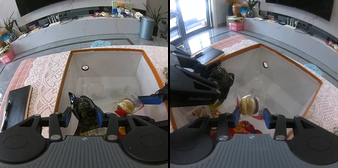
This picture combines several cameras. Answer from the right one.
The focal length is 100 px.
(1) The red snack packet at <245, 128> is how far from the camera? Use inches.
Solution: about 7.9in
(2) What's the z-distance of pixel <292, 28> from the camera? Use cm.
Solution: about 130.6cm
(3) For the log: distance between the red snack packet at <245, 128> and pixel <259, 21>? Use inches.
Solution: about 75.0in
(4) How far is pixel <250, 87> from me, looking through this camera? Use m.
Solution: about 0.314m
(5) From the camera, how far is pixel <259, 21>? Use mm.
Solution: about 1581mm
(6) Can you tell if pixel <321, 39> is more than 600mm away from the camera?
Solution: yes
